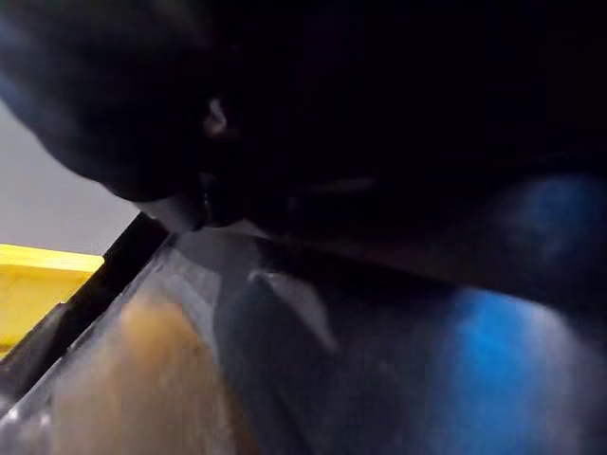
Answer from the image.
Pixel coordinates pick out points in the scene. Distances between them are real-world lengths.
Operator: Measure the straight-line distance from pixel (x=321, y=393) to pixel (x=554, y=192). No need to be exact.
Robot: 0.07 m
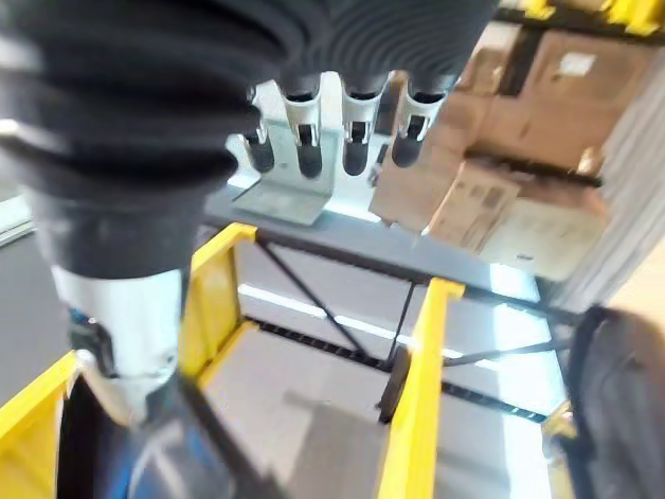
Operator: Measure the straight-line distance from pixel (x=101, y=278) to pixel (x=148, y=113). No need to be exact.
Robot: 0.04 m
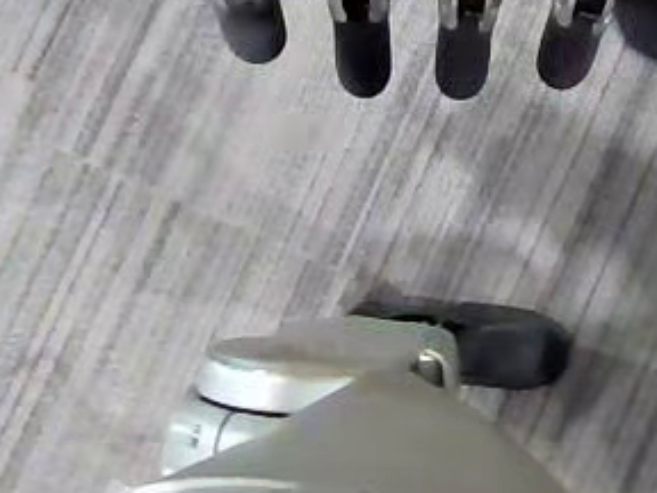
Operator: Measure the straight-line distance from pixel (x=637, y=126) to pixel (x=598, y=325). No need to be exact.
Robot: 0.17 m
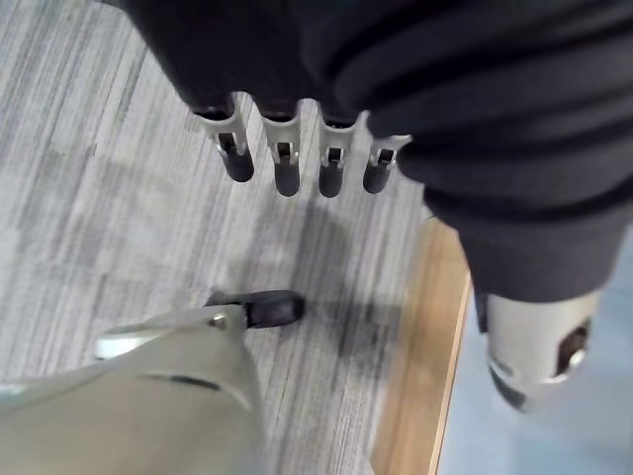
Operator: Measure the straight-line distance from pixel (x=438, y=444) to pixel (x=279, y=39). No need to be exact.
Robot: 0.56 m
